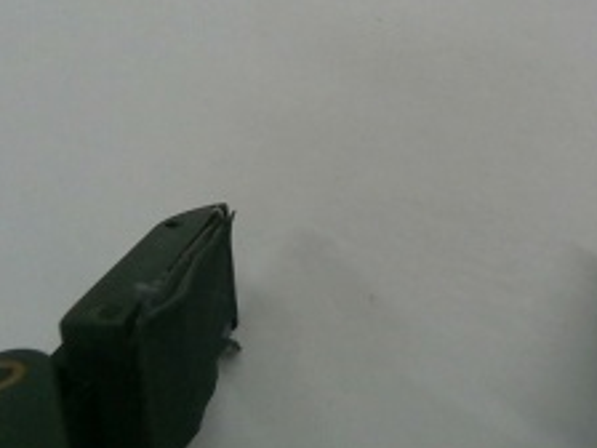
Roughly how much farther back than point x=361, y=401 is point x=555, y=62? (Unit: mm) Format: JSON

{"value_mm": 29}

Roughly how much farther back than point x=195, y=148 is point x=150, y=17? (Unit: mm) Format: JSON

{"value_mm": 21}

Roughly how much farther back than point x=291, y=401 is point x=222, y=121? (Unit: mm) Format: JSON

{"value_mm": 31}

